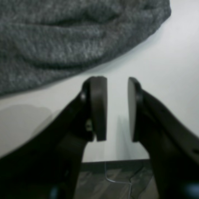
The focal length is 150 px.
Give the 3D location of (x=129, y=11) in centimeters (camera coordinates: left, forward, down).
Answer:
(-2.9, 13.9, -8.3)

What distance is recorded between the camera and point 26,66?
0.473 ft

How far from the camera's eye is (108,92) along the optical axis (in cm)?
16.8

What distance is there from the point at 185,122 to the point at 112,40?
15.2 centimetres

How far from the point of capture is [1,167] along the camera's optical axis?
52 mm

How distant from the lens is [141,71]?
0.17 m

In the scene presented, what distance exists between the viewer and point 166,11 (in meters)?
0.16

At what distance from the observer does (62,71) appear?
0.15 metres

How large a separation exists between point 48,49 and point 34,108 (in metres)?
0.06

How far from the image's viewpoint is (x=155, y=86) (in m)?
0.18

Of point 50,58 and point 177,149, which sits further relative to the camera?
point 50,58

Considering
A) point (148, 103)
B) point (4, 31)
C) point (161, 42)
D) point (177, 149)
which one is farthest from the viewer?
point (161, 42)

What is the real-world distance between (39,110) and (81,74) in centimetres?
5.4

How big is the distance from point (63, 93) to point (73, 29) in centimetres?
6.1

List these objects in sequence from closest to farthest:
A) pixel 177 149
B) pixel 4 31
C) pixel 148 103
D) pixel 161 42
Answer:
1. pixel 177 149
2. pixel 148 103
3. pixel 4 31
4. pixel 161 42

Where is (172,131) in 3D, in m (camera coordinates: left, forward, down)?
(-0.031, 0.062, 0.014)

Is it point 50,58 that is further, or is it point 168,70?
point 168,70

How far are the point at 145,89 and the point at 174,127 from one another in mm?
119

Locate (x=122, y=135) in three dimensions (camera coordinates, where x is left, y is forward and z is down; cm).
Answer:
(-2.7, 17.9, 4.3)

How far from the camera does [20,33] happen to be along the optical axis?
0.13 m

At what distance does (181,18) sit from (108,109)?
0.15 metres

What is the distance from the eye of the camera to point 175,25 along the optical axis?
178mm

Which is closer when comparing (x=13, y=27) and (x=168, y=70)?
(x=13, y=27)
